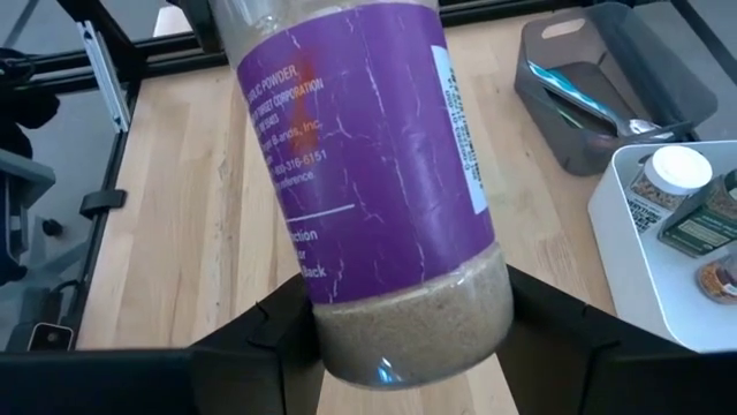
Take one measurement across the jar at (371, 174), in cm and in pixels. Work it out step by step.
True size: about 4.1 cm
Endpoints: (281, 203), (471, 143)
Apparent size = sqrt((471 - 281)^2 + (203 - 143)^2) = 199 px
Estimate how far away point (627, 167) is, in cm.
37.6
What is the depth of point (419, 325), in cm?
7.0
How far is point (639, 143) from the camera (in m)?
0.38
